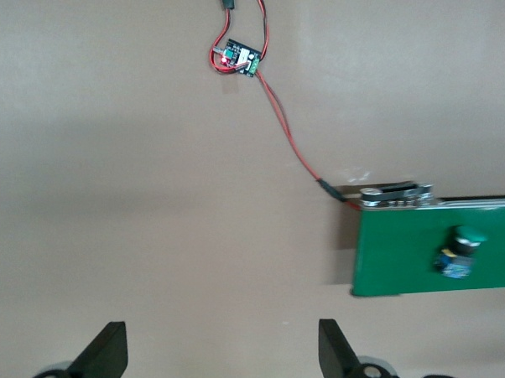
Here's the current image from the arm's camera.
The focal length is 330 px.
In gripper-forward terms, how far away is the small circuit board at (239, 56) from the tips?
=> The small circuit board at (239, 56): 29.9 cm.
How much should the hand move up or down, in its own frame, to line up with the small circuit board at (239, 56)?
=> You'd move 23.9 cm up.
